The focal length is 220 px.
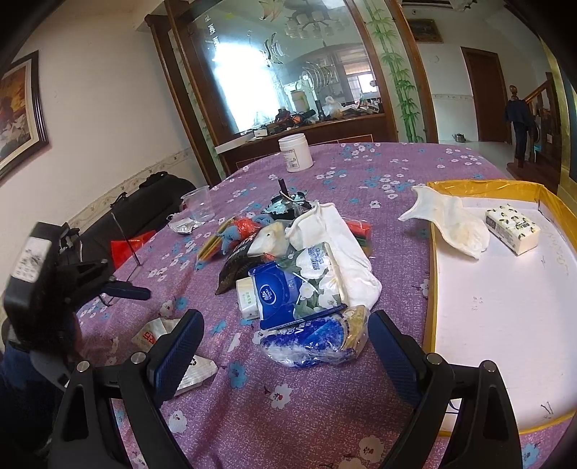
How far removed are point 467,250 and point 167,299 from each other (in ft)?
1.278

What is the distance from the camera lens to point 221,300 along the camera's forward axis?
0.259 m

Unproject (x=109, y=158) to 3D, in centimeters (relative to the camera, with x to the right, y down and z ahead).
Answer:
(-127.9, -65.9, 113.6)

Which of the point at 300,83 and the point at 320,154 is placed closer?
the point at 320,154

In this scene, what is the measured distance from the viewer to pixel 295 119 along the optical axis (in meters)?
1.234

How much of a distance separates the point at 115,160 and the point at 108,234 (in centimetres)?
60.9

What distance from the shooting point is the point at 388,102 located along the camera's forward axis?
93.0 cm

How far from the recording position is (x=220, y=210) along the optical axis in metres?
0.558

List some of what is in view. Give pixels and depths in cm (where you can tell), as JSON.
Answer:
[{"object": "jar", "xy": [294, 152], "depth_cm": 60.8}, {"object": "tissue pack", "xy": [512, 232]}, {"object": "cup", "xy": [198, 203], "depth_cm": 50.7}, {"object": "tray", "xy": [435, 274]}, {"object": "cloth", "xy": [451, 222], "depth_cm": 19.2}]

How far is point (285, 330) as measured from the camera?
175 millimetres

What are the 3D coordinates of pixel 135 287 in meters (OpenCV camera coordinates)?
(-0.162, 0.042, 0.198)

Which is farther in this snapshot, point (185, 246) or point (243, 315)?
point (185, 246)

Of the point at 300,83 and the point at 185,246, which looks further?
the point at 300,83

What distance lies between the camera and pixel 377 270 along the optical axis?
0.730ft

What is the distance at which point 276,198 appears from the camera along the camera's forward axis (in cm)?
33.7

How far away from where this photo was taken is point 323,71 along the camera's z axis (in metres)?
1.050

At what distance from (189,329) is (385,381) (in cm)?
13.3

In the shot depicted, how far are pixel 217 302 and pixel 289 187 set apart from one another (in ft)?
1.217
